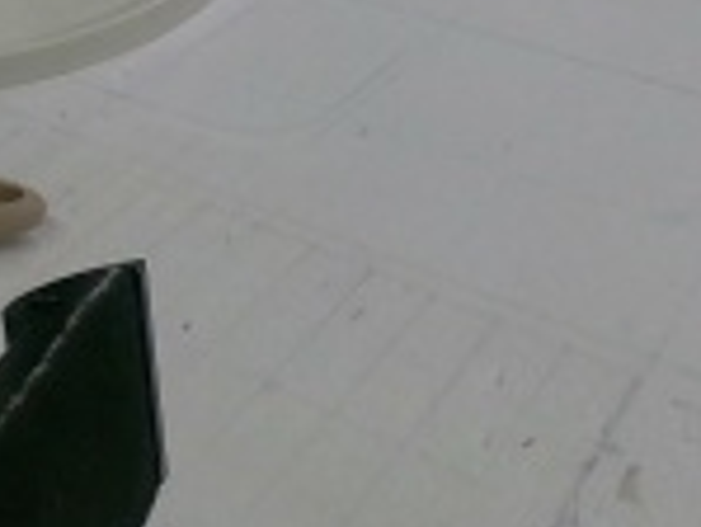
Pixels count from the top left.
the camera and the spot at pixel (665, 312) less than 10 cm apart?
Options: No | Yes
No
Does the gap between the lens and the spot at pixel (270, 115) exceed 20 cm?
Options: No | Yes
Yes
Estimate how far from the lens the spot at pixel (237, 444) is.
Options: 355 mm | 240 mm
240 mm
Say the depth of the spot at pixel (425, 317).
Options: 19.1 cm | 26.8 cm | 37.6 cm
26.8 cm
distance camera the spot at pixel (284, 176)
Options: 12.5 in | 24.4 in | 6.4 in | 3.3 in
12.5 in
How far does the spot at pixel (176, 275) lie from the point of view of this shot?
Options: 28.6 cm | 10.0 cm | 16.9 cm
28.6 cm
